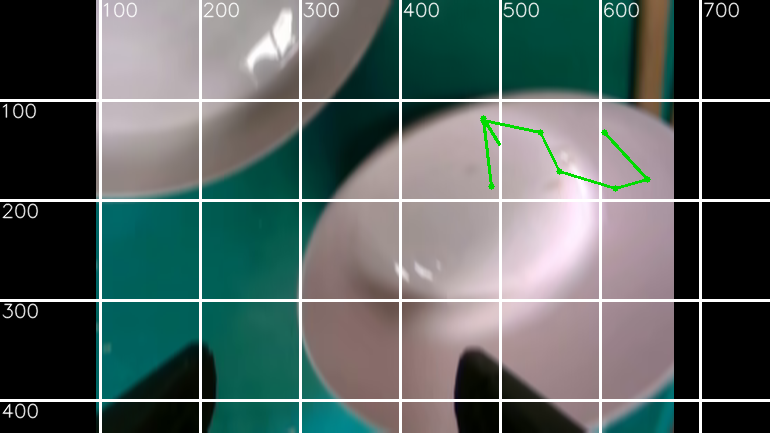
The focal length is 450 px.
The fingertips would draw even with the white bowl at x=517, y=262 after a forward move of 77 mm.
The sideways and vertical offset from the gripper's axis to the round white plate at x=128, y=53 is 67 mm to the left and 53 mm up.
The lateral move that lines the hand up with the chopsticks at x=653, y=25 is 101 mm to the right.
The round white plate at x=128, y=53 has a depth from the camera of 145 mm.
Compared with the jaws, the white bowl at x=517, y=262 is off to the right.
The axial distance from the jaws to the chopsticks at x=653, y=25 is 82 mm.
